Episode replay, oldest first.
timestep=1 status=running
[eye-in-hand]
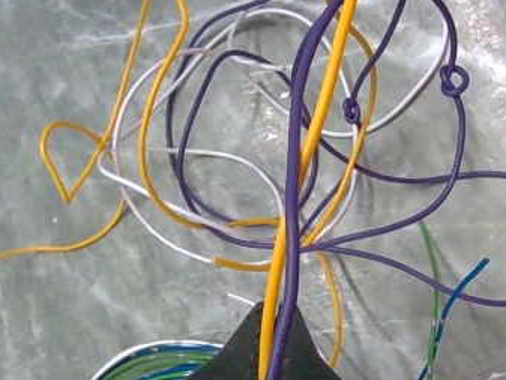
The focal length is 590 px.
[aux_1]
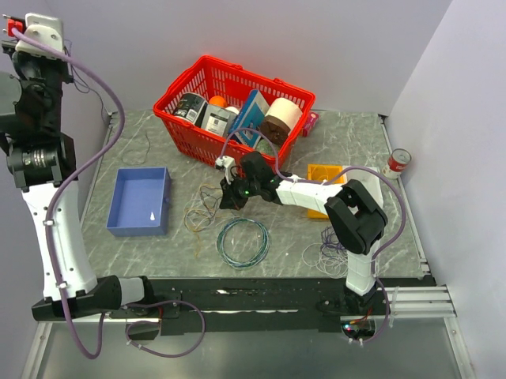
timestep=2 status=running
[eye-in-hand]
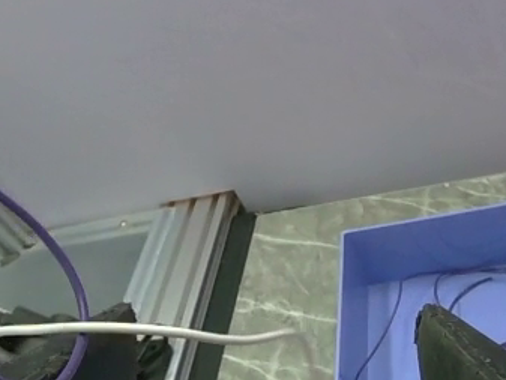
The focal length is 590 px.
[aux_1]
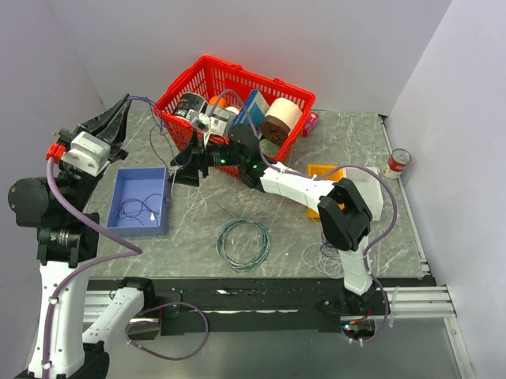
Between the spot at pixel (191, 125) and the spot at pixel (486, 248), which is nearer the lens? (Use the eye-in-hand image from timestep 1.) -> the spot at pixel (486, 248)
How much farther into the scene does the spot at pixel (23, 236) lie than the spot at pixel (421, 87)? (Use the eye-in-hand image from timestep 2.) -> roughly 239 mm
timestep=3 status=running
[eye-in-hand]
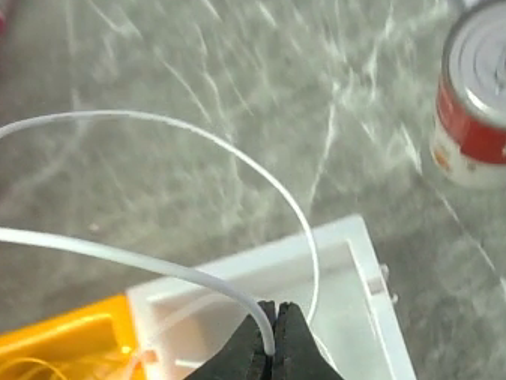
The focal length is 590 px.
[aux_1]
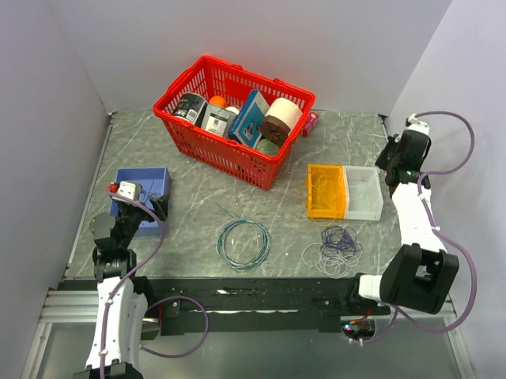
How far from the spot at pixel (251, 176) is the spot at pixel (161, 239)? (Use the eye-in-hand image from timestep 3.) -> roughly 70 mm
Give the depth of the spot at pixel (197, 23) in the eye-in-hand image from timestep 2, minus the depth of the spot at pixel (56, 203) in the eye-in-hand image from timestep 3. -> 135 mm
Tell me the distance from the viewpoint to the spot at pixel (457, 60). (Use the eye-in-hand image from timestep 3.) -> roughly 266 mm
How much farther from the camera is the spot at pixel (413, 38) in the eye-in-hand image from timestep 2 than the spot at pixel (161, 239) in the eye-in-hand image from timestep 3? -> 124 mm
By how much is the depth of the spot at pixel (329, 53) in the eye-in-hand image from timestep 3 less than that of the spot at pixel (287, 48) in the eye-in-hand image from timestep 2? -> 148 mm
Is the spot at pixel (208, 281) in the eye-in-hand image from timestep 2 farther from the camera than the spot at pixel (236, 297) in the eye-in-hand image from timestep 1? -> yep
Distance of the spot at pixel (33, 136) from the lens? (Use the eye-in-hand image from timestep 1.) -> roughly 290 mm
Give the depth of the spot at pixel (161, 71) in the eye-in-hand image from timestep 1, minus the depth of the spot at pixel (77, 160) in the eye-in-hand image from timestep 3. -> -157 mm
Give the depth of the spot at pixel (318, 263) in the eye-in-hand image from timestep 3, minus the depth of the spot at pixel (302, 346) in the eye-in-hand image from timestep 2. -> -177 mm
